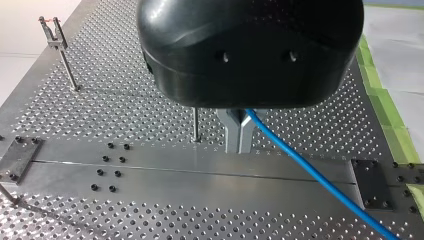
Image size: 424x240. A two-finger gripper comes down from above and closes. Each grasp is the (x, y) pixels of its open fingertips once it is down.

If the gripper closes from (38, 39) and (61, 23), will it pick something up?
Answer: Yes

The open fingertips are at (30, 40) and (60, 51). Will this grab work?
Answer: No

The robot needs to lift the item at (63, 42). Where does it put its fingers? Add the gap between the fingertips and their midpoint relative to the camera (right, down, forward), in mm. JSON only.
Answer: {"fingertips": [[41, 38], [65, 26]], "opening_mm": 50, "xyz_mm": [-301, -176, 571]}

